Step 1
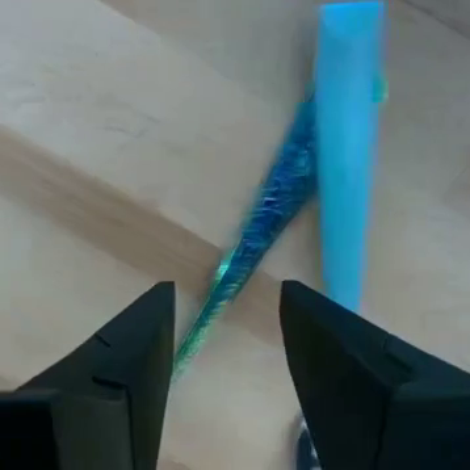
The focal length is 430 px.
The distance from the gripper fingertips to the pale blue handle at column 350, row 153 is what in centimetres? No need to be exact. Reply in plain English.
Looks like 5 centimeters.
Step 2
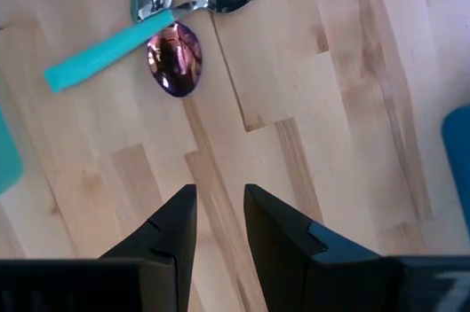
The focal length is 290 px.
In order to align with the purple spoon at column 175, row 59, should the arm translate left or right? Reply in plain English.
Easy: left.
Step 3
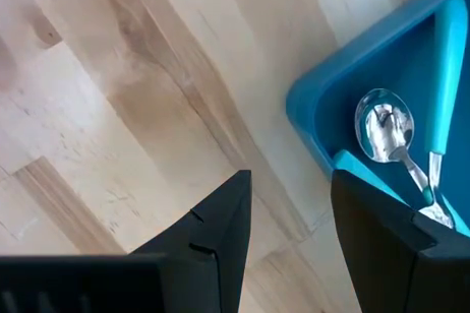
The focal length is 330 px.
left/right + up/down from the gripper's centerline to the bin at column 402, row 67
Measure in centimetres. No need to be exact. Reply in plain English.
Slide 8 centimeters to the right and 2 centimeters up.
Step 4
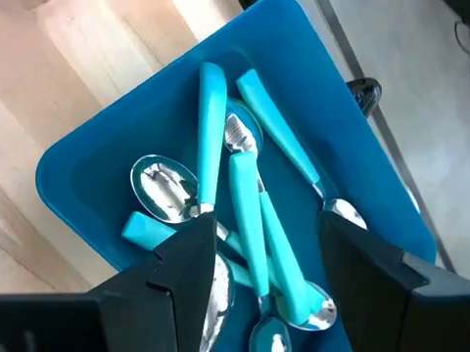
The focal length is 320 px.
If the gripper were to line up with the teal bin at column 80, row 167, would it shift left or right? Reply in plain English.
Left.
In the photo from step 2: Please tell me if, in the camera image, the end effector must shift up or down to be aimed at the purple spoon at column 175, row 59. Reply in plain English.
The gripper should go up.
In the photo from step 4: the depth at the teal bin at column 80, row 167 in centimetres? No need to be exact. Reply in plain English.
Close to 20 centimeters.
